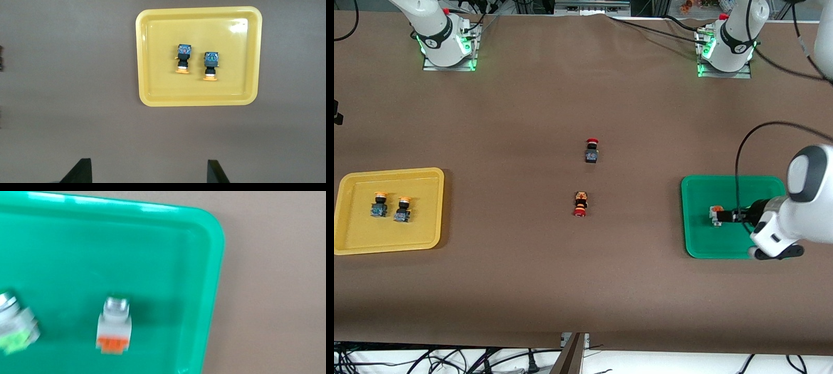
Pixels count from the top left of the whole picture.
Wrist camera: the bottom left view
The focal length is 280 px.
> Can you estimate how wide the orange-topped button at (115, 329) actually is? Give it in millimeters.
37 mm.
